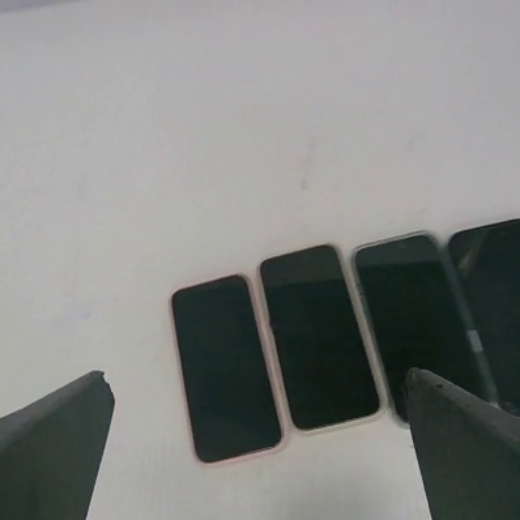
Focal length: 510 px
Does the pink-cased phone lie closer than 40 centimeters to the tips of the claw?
Yes.

